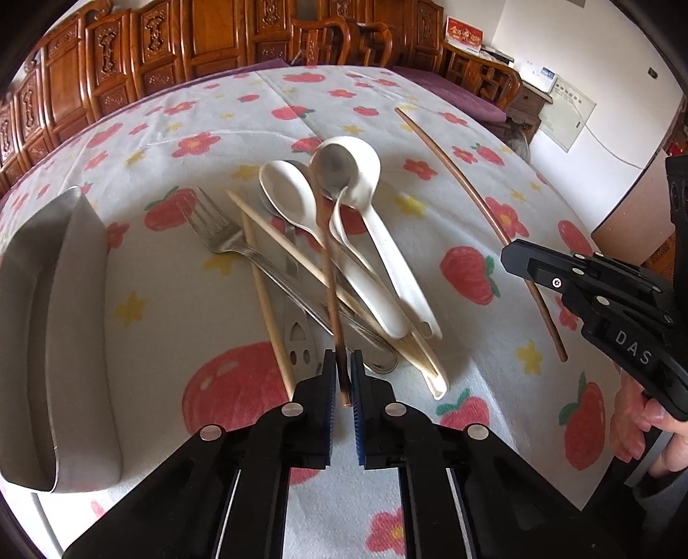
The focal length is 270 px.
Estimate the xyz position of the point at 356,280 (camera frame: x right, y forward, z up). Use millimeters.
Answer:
(7, 145, 7)

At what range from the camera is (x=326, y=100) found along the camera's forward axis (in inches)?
12.01

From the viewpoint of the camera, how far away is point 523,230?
218mm

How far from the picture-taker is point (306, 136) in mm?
242

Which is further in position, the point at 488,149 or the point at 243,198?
the point at 488,149

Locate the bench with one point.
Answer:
[215,36]

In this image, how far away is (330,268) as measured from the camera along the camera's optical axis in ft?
0.492

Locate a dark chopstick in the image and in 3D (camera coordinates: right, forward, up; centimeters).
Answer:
(328, 258), at (-0.9, 15.3, 2.0)

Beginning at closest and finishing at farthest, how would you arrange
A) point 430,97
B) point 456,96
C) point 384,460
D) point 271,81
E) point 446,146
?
1. point 384,460
2. point 446,146
3. point 271,81
4. point 430,97
5. point 456,96

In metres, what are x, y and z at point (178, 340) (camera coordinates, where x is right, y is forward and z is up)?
(-0.094, 0.128, -0.028)

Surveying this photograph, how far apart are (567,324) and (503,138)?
116.8cm

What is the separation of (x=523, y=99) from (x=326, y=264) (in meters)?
1.571

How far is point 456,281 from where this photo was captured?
0.566 feet

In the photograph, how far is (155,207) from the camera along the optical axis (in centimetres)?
17.4

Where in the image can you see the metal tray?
(47,327)

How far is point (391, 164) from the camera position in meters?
0.232

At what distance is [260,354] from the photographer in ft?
0.435

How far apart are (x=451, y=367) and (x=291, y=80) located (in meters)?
0.497

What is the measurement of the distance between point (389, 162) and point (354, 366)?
0.206 m

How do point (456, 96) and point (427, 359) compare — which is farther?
point (456, 96)
